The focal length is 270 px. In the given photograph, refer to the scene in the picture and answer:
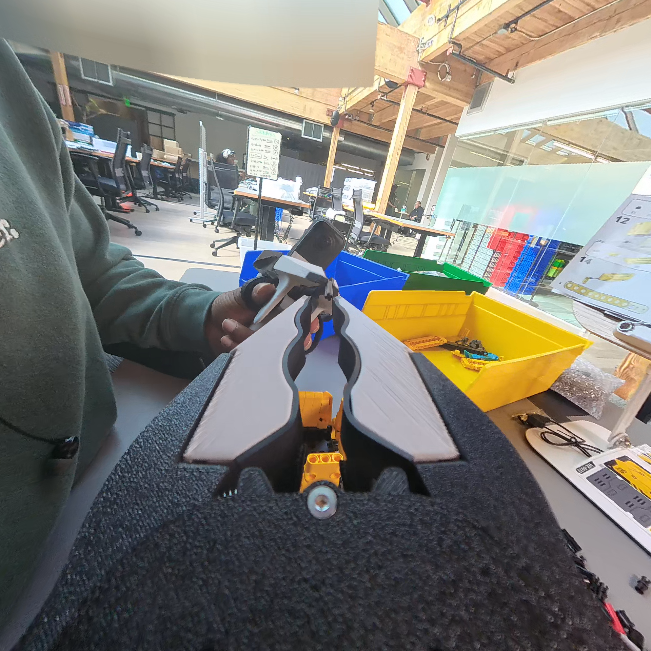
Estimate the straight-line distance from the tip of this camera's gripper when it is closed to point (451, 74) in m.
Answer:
6.459

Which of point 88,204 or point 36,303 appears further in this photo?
point 88,204

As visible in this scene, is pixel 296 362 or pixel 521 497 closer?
pixel 521 497

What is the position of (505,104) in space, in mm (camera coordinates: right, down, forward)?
(2795, -3431, 4236)

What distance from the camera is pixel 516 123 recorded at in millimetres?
4076

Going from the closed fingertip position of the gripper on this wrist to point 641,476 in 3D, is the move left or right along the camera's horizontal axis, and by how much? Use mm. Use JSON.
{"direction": "right", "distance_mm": 351}

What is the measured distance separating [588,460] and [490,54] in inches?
248.10

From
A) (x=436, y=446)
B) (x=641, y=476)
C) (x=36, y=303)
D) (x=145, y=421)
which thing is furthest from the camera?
(x=641, y=476)

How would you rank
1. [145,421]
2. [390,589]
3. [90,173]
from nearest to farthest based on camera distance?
[390,589], [145,421], [90,173]

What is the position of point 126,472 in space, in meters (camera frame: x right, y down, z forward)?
(-0.044, 0.032, 0.060)

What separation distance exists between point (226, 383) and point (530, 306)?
4772 mm

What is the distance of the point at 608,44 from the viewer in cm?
310.7

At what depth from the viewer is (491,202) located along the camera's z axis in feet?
15.539

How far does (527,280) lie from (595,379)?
15.898 feet

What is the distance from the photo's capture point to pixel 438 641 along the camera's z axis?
0.037 meters

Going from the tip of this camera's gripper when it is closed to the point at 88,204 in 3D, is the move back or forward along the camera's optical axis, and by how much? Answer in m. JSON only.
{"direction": "forward", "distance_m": 0.154}

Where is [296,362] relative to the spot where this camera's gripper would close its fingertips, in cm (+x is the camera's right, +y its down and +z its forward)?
(-1.1, 2.8, -5.1)

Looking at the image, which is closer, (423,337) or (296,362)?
(296,362)

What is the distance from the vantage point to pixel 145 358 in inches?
13.25

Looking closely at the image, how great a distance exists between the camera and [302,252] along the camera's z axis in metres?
0.314

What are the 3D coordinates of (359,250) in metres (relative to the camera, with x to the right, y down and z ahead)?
(0.504, -1.116, 4.042)

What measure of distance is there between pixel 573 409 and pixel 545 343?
0.107m

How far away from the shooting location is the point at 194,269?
0.681 m

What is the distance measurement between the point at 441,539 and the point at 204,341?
310mm

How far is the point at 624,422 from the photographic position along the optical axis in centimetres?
33.1

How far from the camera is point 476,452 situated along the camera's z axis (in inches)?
2.53

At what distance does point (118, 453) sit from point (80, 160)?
168.87 inches
